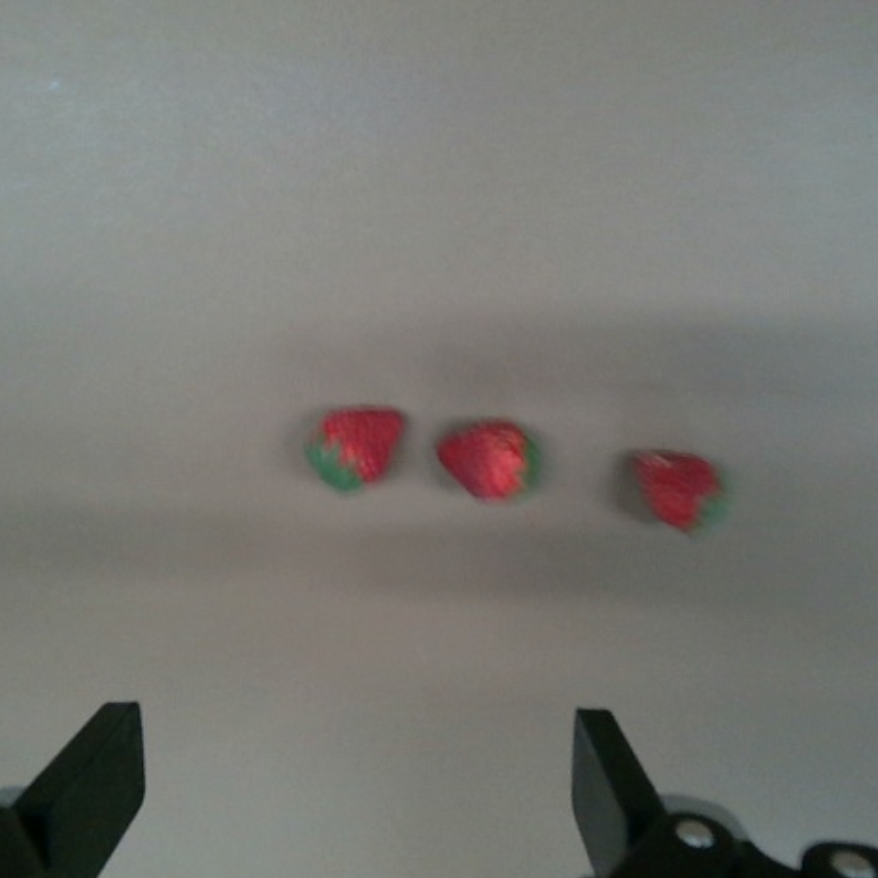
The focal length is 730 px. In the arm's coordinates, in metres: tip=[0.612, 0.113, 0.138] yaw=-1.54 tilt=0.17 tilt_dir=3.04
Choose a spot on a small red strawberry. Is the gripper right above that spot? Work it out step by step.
Small red strawberry: at (489, 457)
Going straight down, the gripper lands at: (390, 504)
Gap right in the image ≈ 0.039 m
Gap up in the image ≈ 0.026 m
Image right, in the arm's axes = (cos(yaw), sin(yaw)) = (cos(-1.54), sin(-1.54)) = (0.031, -1.000)
Image up, in the arm's axes = (-sin(yaw), cos(yaw)) = (1.000, 0.031)
Move = gap right × image right + gap up × image up = 0.039 × (0.031, -1.000) + 0.026 × (1.000, 0.031) = (0.027, -0.038) m
Target = tip + move = (0.612, 0.113) + (0.027, -0.038) = (0.639, 0.075) m
Distance to move = √(0.027² + (-0.038)²) = 0.047 m
Lined up (within 0.02 m)? 0.047 ≥ 0.02, so no
